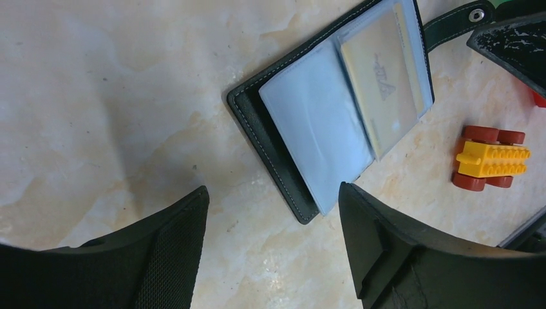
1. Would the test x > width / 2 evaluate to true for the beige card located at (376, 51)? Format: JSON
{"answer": "yes"}
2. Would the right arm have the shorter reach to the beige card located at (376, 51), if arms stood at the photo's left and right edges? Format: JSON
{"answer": "yes"}
